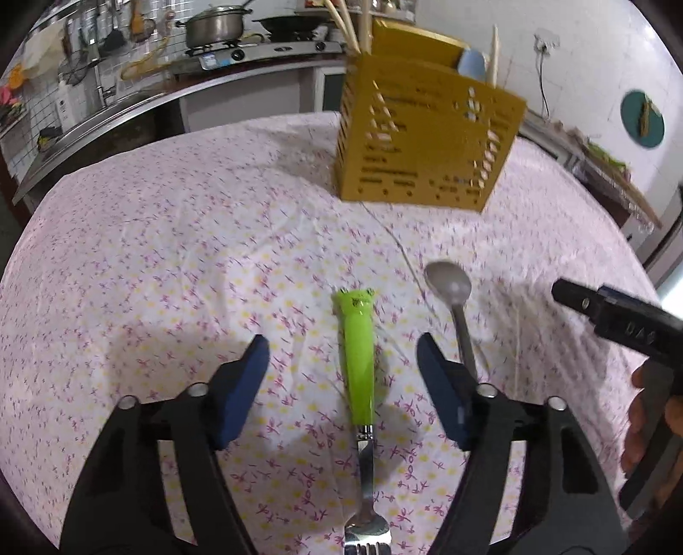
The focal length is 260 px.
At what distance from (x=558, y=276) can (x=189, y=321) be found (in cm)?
32.2

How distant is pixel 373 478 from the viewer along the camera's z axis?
0.101 metres

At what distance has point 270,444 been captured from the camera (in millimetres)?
108

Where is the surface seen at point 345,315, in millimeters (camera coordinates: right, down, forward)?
(2, 25, 151)

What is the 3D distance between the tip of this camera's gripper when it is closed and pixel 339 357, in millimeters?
17

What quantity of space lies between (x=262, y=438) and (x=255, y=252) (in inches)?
4.82

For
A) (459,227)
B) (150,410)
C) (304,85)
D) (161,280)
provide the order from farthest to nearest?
(304,85) > (459,227) > (161,280) > (150,410)

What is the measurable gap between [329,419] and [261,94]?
1101mm

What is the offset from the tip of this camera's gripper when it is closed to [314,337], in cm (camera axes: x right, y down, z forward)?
(-1.5, 0.3, 1.7)

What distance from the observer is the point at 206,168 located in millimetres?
241

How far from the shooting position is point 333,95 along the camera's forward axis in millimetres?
1061

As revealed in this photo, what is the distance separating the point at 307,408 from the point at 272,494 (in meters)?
0.052

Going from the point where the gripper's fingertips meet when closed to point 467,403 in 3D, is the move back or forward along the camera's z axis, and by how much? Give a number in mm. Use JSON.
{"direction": "back", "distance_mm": 62}

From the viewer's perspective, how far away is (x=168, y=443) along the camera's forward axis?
0.095 m

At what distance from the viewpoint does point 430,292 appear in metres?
0.175

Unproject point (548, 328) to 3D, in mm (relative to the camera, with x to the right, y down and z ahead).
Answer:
(170, 47, 164)

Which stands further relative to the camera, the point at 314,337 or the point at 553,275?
the point at 553,275

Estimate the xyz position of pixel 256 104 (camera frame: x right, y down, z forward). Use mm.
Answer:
(-335, -667, 857)

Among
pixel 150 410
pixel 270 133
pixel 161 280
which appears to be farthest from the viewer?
pixel 270 133

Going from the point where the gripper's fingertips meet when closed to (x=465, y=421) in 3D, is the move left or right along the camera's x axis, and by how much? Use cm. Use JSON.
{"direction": "right", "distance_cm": 3.8}

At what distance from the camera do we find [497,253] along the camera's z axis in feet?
0.682

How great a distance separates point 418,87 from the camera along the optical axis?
14.9cm

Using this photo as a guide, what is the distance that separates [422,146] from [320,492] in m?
0.241

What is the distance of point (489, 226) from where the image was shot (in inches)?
9.10

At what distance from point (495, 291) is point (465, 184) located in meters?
0.105
